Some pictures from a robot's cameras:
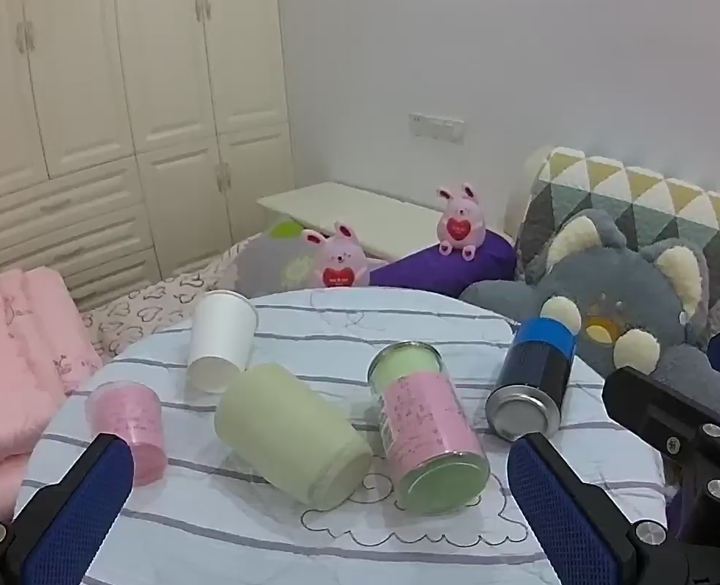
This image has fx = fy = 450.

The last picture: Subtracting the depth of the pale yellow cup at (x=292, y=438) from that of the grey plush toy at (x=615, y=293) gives 50 centimetres.
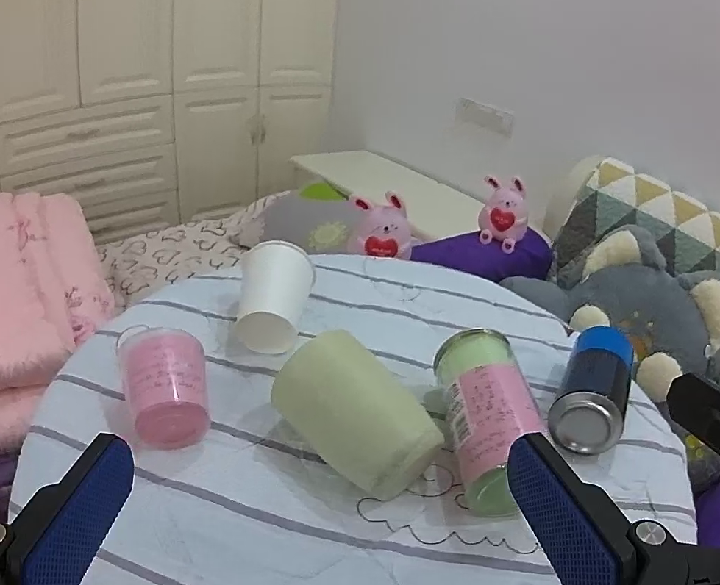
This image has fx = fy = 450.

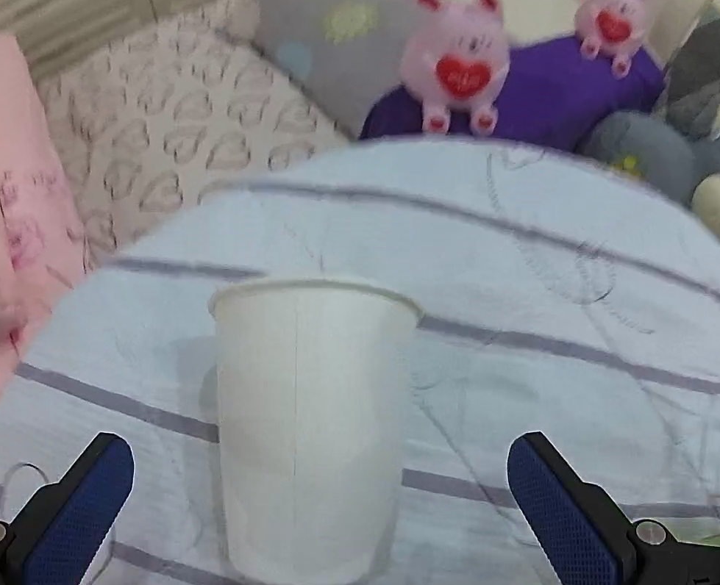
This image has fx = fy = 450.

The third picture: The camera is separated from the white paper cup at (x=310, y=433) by 12 centimetres.
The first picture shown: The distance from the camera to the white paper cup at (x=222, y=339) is 41 centimetres.
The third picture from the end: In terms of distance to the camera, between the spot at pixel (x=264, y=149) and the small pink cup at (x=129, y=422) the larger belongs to the spot at pixel (x=264, y=149).
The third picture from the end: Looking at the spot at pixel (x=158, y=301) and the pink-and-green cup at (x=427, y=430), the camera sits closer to the pink-and-green cup at (x=427, y=430).
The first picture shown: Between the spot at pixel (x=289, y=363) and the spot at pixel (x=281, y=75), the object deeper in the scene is the spot at pixel (x=281, y=75).
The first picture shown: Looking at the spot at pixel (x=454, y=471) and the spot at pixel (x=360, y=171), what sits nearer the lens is the spot at pixel (x=454, y=471).
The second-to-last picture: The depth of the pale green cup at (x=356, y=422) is 27 centimetres.
